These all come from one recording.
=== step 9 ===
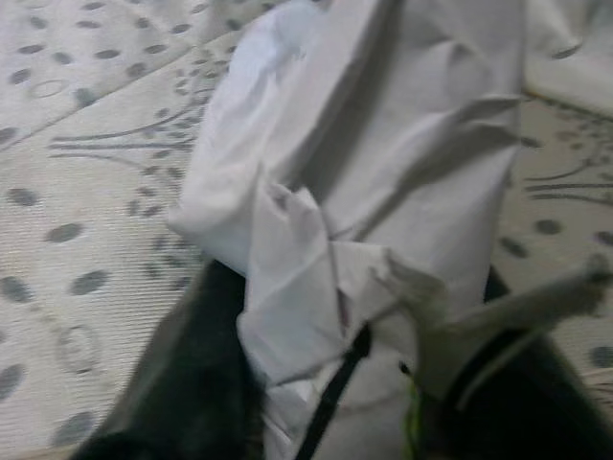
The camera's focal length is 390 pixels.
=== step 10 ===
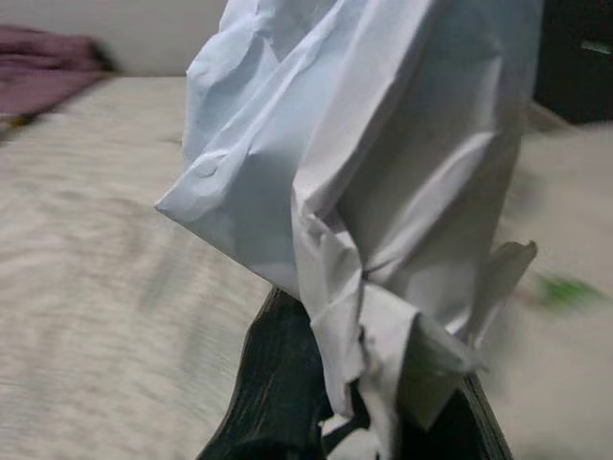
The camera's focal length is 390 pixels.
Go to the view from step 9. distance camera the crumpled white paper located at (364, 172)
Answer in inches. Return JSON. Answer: {"answer_in": 2.6}
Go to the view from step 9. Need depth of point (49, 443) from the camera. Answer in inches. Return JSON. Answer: {"answer_in": 2.8}
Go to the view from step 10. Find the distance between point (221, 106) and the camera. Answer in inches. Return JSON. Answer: {"answer_in": 3.4}
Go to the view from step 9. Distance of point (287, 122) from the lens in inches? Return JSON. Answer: {"answer_in": 2.7}
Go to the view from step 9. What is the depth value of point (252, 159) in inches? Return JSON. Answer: {"answer_in": 2.8}
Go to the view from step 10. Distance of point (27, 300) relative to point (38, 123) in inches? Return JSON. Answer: {"answer_in": 25.5}
